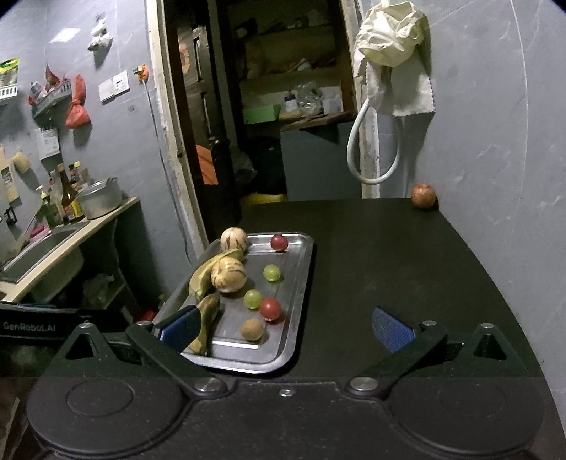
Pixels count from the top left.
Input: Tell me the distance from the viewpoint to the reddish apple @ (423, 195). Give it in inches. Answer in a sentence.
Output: The estimated depth of the reddish apple @ (423, 195) from the camera is 21.4 in.
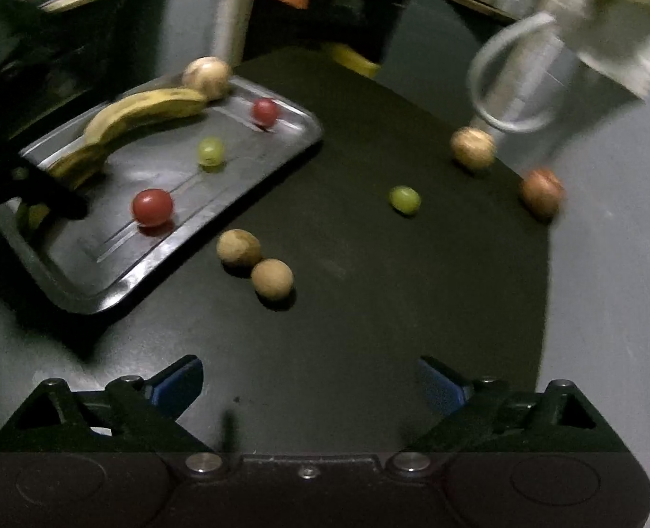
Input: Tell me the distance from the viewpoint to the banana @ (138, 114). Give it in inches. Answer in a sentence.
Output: The estimated depth of the banana @ (138, 114) from the camera is 10.9 in.
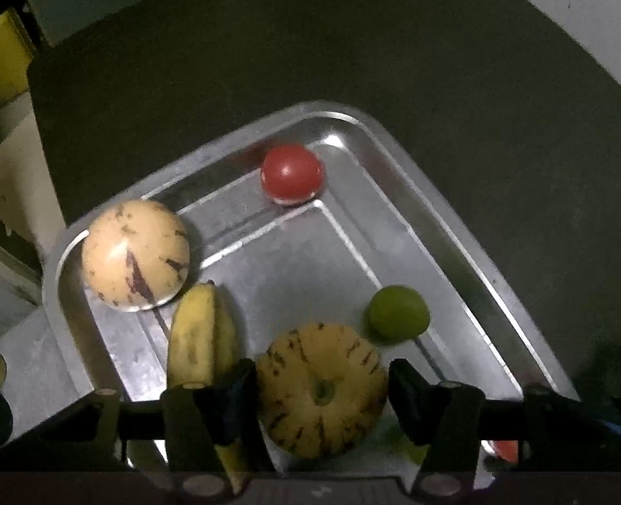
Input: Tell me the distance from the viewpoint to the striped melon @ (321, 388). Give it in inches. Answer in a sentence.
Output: The estimated depth of the striped melon @ (321, 388) from the camera is 5.0 in.
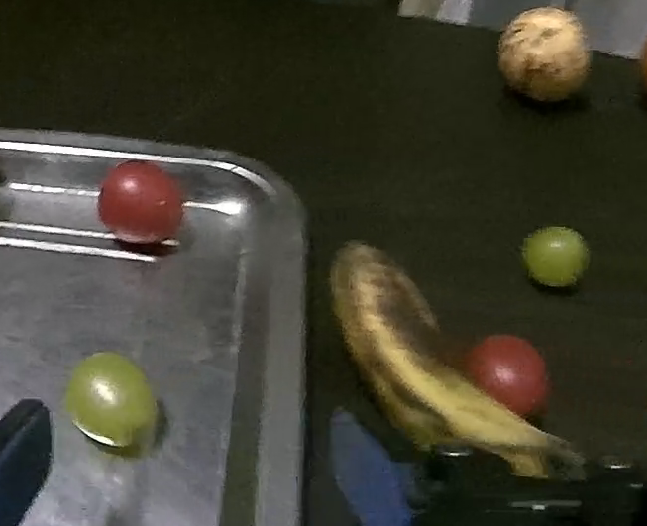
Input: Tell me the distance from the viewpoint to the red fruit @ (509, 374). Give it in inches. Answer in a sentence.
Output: The estimated depth of the red fruit @ (509, 374) from the camera is 8.9 in.
